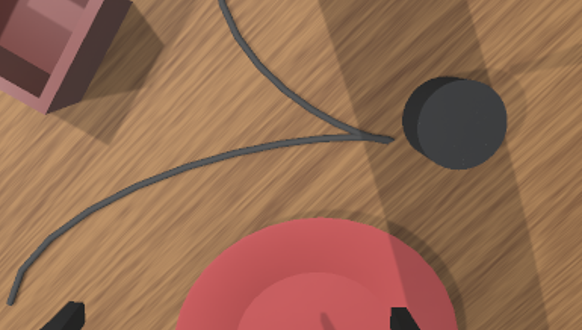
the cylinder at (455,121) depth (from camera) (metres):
0.36
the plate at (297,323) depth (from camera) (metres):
0.42
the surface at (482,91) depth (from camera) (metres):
0.36
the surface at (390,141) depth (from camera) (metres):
0.40
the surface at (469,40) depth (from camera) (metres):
0.39
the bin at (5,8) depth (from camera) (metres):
0.36
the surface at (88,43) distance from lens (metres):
0.32
